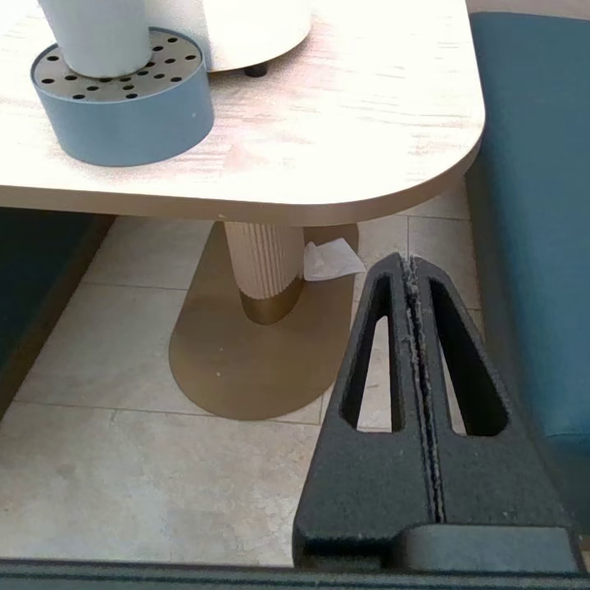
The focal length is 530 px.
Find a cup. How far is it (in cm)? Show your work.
Pixel: (93, 36)
Endpoints: (56, 39), (149, 39)
Span in the image = 149 − 56 = 93 px
True span ≈ 6.0 cm
Depth = focal length × true span / span in the image = 530 × 6.0 / 93 = 34.2 cm
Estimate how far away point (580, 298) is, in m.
0.679
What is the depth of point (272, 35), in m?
0.465
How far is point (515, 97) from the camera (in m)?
1.029
